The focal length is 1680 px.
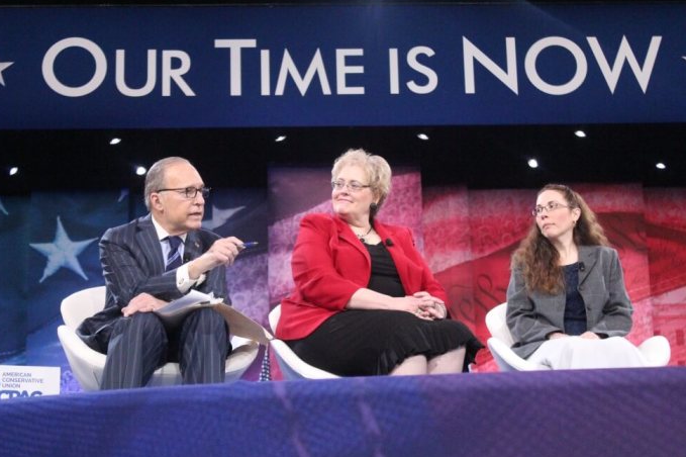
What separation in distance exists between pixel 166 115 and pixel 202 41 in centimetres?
49

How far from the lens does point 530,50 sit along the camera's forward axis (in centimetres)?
979

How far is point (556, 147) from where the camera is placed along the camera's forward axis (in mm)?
10162

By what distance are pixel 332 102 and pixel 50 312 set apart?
7.29ft

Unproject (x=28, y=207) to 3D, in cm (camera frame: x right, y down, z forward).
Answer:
(-198, -13, 1064)

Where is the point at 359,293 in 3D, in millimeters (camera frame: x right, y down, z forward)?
(57, 231, 5973)

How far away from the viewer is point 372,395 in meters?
1.50

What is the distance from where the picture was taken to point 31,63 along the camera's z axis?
31.1 feet

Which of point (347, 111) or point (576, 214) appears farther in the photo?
point (347, 111)

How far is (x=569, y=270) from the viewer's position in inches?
266

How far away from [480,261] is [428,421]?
363 inches

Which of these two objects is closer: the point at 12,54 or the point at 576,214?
the point at 576,214

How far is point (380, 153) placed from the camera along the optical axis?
33.6 ft

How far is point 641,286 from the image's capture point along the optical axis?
1061cm

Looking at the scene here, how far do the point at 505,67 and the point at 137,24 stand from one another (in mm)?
2132

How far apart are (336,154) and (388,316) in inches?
181

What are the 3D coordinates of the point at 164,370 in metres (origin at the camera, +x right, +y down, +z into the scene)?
(-0.60, 0.48, 5.68)

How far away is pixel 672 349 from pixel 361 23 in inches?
114

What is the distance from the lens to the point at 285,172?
10.4m

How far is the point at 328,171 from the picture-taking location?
10.5 metres
